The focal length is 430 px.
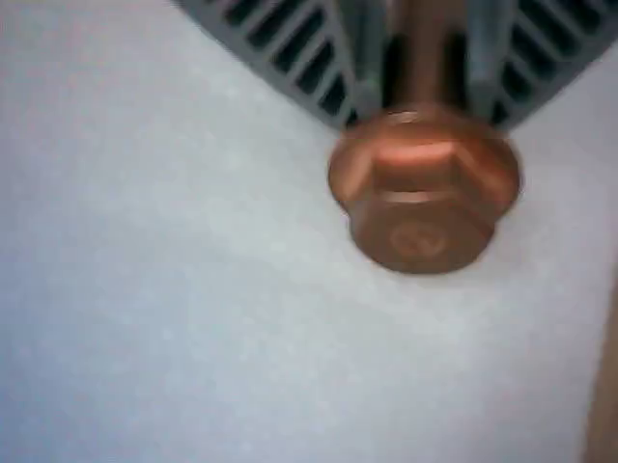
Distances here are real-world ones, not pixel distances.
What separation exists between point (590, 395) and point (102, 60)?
0.175 metres

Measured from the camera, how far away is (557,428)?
0.464ft

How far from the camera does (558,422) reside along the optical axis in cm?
14.0

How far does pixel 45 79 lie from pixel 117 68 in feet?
0.078

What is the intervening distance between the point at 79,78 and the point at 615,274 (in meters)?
0.159

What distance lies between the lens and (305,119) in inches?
4.63

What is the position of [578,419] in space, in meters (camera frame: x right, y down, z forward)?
(0.086, 0.060, 0.138)

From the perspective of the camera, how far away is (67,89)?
0.417ft

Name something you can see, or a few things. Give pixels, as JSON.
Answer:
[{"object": "copper bolt", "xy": [421, 188]}]

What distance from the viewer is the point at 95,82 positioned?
0.410ft

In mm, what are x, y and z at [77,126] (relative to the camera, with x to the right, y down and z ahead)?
(-69, -31, 131)

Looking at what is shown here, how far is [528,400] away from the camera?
13.9cm

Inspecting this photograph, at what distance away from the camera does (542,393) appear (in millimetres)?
137

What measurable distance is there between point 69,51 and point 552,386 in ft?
0.571

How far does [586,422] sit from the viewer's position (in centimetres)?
13.8
